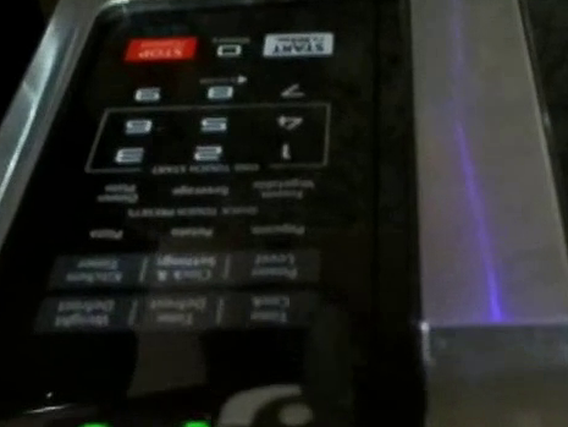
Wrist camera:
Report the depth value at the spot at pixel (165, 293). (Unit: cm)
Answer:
Around 19.5cm.
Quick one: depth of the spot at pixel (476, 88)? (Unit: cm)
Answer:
Looks like 17.0cm.
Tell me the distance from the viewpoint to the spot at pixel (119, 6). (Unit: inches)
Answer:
Depth: 11.3in.
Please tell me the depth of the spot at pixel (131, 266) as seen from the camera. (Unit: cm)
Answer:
The camera is 20.3cm from the spot at pixel (131, 266).
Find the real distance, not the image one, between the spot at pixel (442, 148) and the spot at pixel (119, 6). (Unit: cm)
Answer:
Best guess: 15.9cm.
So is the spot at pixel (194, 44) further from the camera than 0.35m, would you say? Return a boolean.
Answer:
false
